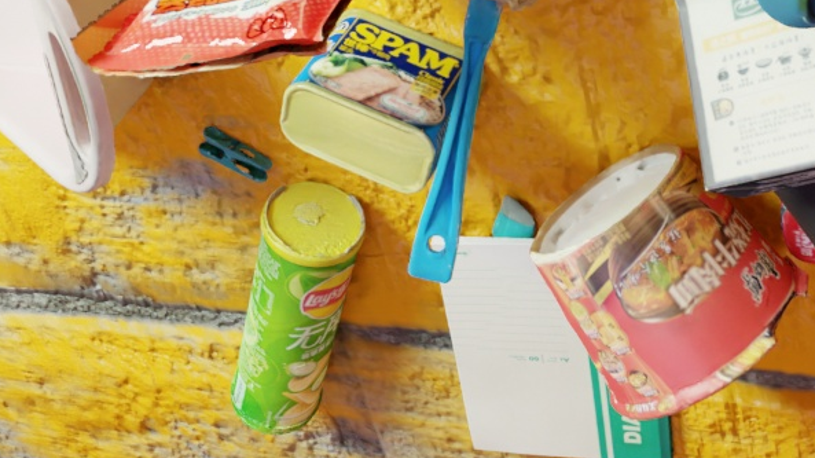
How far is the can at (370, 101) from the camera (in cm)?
76.2
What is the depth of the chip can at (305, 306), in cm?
91.9
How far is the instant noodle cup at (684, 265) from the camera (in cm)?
73.7
